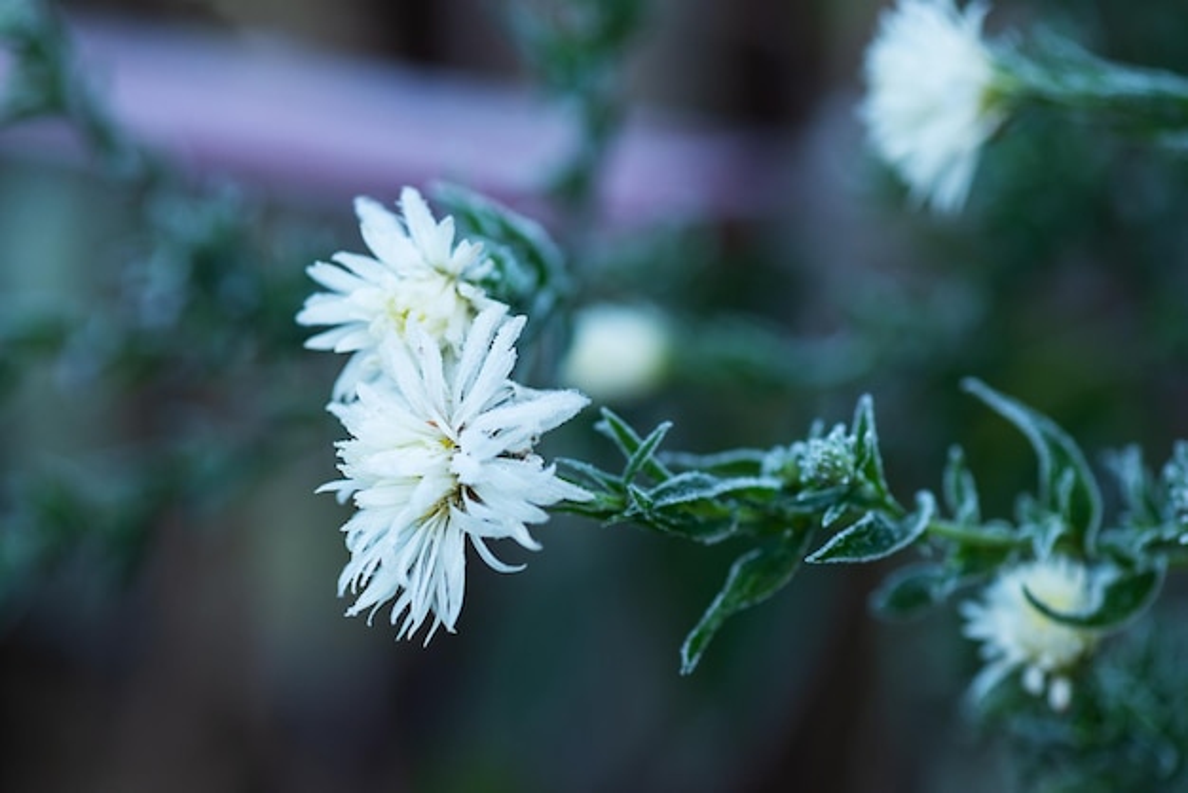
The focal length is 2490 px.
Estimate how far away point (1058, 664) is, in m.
0.240
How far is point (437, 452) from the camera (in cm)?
20.6
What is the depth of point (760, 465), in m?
0.225
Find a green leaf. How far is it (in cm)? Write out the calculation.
Position in the image: (1054, 465)
Edge pixels: (970, 378), (1095, 541)
Span in pixels = √((1095 − 970)² + (541 − 378)²) = 205 px
Real span ≈ 1.9 cm
Distance = focal length × real span ÷ span in pixels = 2490 × 1.9 ÷ 205 = 23.1 cm
